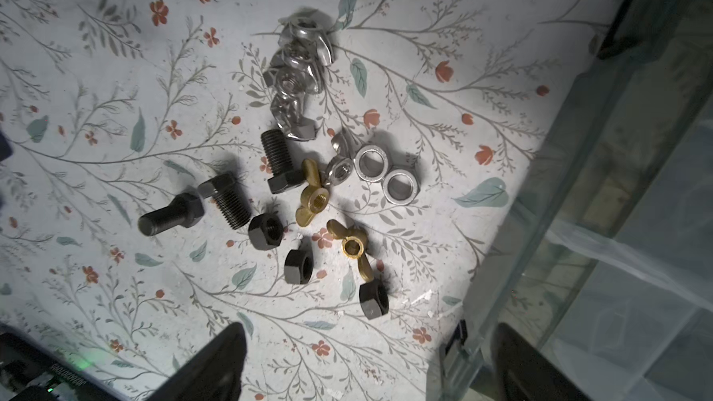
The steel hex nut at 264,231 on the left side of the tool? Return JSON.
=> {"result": true}
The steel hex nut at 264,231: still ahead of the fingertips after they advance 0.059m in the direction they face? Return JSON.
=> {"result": true}
